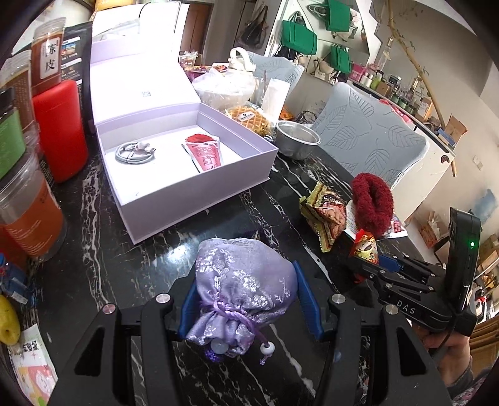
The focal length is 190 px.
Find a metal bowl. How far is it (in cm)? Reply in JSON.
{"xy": [296, 143], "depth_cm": 33.0}
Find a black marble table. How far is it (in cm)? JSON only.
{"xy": [125, 265], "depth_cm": 16.1}
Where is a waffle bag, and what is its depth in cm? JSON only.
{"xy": [249, 118], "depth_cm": 36.1}
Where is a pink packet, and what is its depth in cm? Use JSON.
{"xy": [204, 153], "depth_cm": 29.3}
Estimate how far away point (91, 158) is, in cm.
24.7
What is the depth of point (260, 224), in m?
0.240
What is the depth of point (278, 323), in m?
0.161
